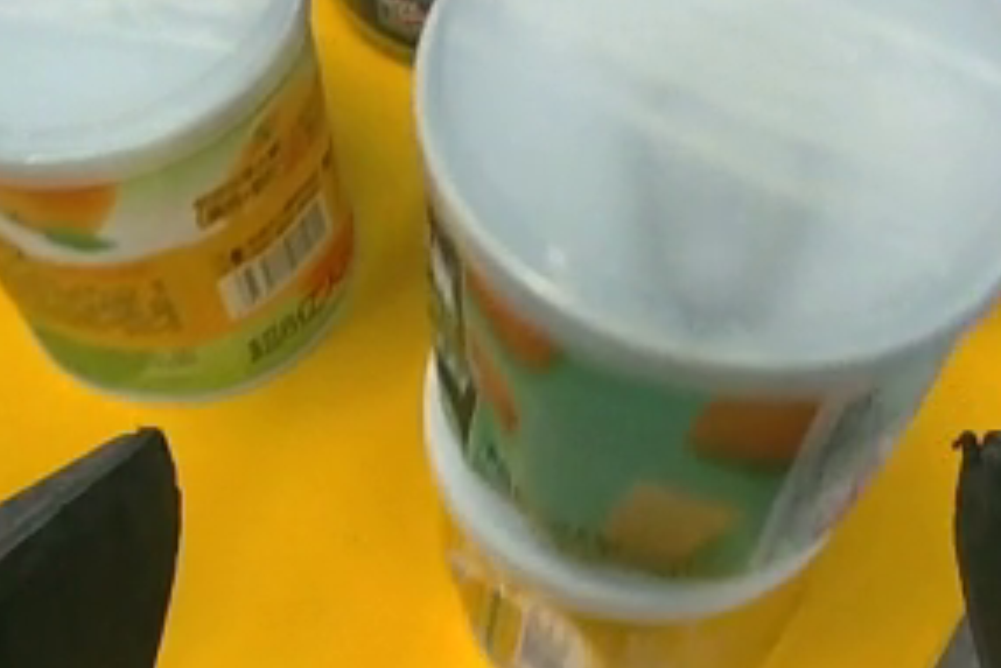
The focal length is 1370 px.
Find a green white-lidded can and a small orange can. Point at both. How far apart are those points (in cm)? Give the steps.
Green white-lidded can: pixel (722, 180), depth ≈ 13.6 cm
Small orange can: pixel (600, 634), depth ≈ 20.5 cm
Offset in the image plane ≈ 6.2 cm
Depth offset = 20.5 - 13.6 = 6.9 cm
Distance = sqrt(offset in the image plane^2 + depth offset^2) = sqrt(6.2^2 + 6.9^2) = 9.3 cm
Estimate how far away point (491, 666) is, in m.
0.254
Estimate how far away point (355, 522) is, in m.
0.269
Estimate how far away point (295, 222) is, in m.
0.259
